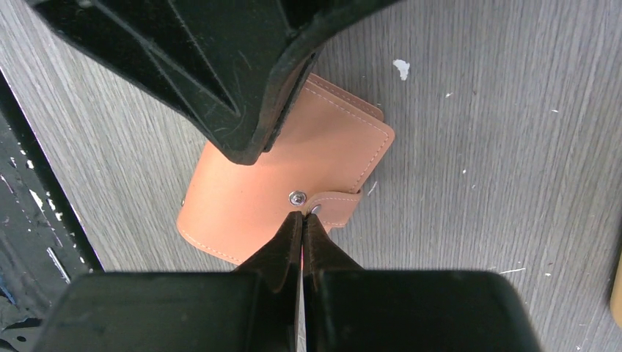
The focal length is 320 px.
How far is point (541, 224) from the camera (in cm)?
18.9
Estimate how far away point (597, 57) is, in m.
0.147
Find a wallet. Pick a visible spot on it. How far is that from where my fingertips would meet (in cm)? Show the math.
Where the fingertips would meet: at (300, 218), depth ~ 14.9 cm
Wallet: at (305, 177), depth ~ 15.3 cm
Forward = object depth - fingertip depth = 15.3 - 14.9 = 0.4 cm
Right of the fingertips ~ 0.2 cm
Down from the fingertips ~ -1.9 cm
Total distance = sqrt(forward**2 + right**2 + down**2) = sqrt(0.4**2 + 0.2**2 + (-1.9)**2) = 2.0 cm
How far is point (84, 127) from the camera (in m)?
0.163
